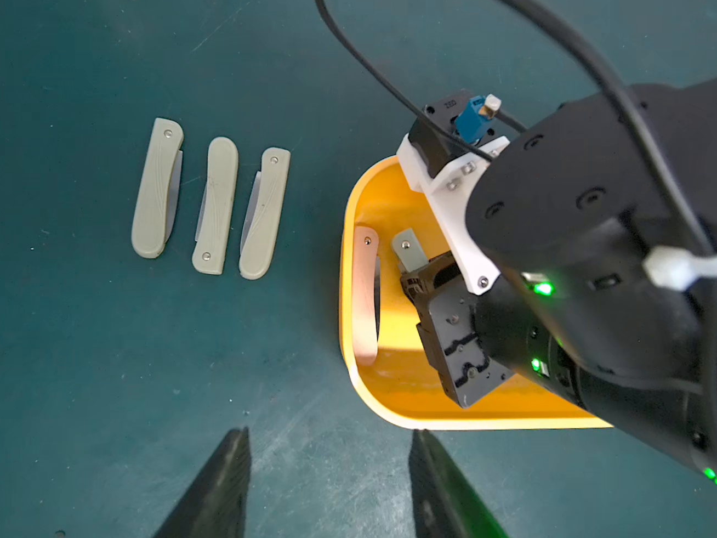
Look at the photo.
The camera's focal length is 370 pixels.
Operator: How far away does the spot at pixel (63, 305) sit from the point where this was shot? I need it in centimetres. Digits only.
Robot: 23.8
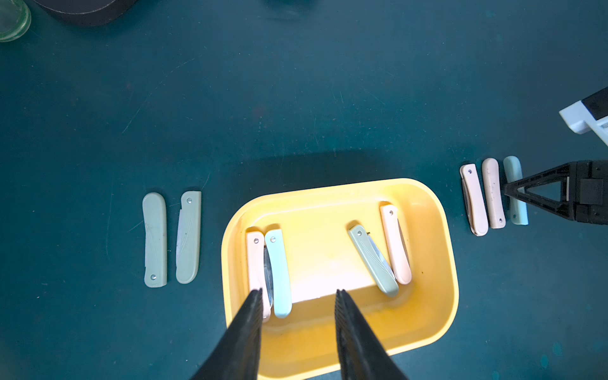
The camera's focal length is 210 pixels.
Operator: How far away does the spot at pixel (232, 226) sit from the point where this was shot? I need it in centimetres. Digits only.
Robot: 20.5
